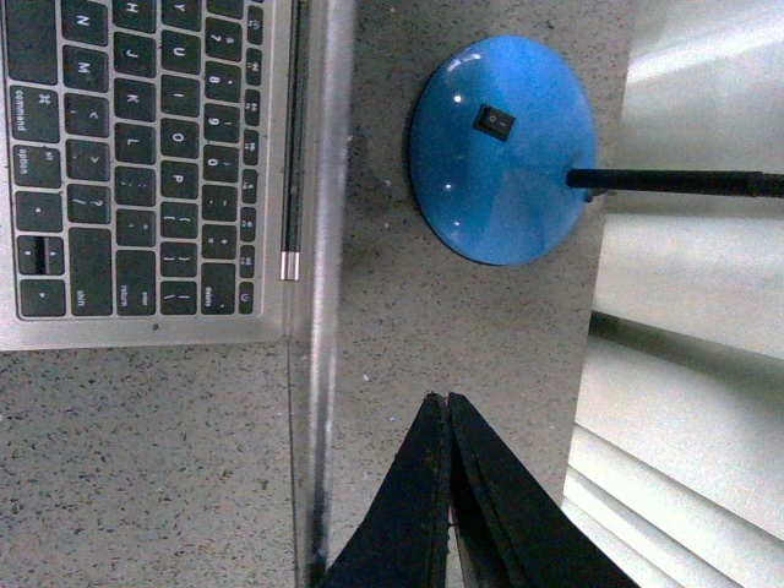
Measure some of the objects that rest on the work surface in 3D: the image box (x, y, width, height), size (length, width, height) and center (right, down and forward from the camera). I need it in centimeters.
blue round lid: [409, 36, 188, 229], [13.4, 12.3, 3.4], [7.2, -8.7, 29.9] cm

